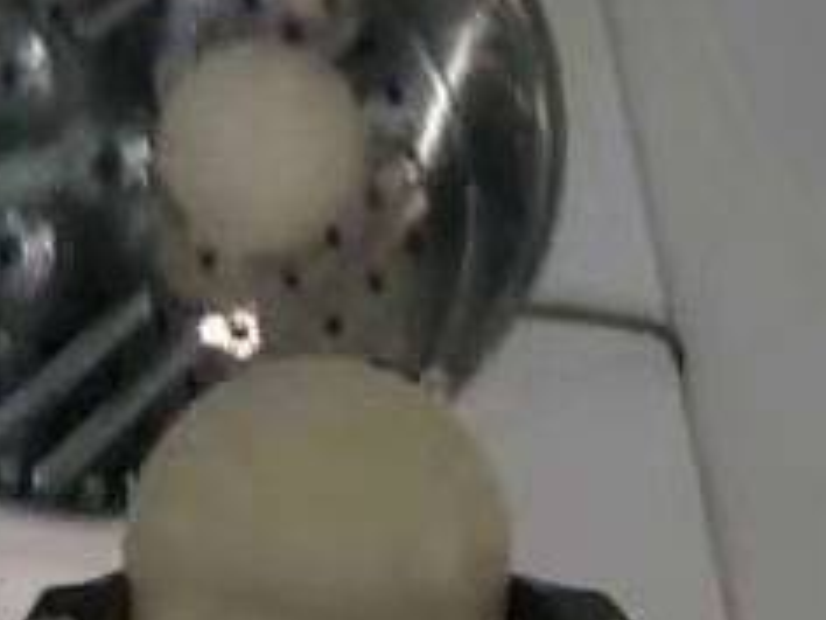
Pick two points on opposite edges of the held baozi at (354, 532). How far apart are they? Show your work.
Physical size ~ 7.8 cm
Edge pixels: (127, 532), (512, 532)
Size in pixels = 512 - 127 = 385 px
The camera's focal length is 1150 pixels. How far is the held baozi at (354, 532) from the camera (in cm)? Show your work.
Distance from the camera = focal length * physical size / size in pixels = 1150 * 7.8 / 385 = 23.3 cm
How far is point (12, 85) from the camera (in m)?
0.42
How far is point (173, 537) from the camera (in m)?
0.23
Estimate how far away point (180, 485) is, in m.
0.23
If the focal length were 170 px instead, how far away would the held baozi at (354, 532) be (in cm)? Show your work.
Distance from the camera = focal length * physical size / size in pixels = 170 * 7.8 / 385 = 3.4 cm
